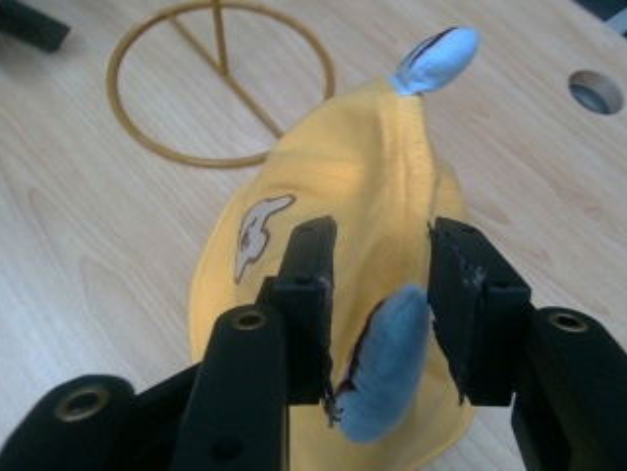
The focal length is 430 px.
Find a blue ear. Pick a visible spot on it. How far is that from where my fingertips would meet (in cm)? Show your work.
Where the fingertips would meet: pixel (373, 260), depth: about 11.2 cm
Blue ear: pixel (437, 61), depth: about 15.5 cm
Ahead = object depth - fingertip depth = 15.5 - 11.2 = 4.3 cm
Right of the fingertips: about 2.7 cm
Down from the fingertips: about -6.9 cm
Straight-line distance = sqrt(ahead^2 + right^2 + down^2) = sqrt(4.3^2 + 2.7^2 + (-6.9)^2) = 8.6 cm
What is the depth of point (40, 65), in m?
0.297
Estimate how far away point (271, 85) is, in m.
0.317
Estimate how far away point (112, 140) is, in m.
0.280
